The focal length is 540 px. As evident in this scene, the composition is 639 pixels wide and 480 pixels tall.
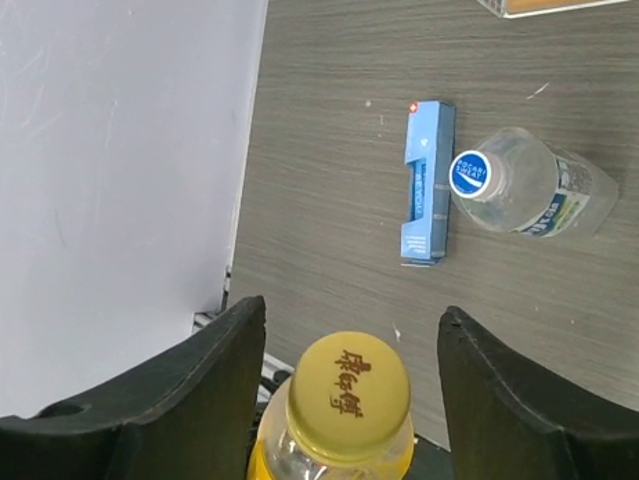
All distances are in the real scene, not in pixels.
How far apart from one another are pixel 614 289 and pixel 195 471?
0.443m

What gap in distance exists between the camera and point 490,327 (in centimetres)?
52.4

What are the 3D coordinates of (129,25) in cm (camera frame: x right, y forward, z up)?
(-24.5, 72.3, 27.8)

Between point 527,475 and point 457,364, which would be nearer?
point 527,475

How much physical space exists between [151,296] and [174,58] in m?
0.348

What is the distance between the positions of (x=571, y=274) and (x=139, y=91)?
595 mm

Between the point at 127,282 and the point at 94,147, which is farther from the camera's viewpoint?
the point at 127,282

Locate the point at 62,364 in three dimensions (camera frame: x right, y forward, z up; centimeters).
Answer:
(-35.2, 76.6, -17.2)

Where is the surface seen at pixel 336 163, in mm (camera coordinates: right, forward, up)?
(22, 674, 94)

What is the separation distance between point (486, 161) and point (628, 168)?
200mm

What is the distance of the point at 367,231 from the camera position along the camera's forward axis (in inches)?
25.10

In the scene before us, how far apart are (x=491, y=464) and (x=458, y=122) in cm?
50.4

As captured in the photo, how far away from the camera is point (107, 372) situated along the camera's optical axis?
815 millimetres

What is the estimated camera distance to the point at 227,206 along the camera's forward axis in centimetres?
89.5

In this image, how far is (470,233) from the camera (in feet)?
1.775

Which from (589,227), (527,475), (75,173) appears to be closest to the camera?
(527,475)

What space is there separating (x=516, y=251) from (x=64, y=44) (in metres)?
0.579

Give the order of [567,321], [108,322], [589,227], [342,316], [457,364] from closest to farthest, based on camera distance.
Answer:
[457,364], [589,227], [567,321], [342,316], [108,322]

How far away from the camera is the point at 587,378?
456 millimetres

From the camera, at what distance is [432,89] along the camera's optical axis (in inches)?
22.69

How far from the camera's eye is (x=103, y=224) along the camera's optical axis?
2.492 feet

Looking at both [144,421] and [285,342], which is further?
[285,342]

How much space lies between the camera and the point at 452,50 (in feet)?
1.833
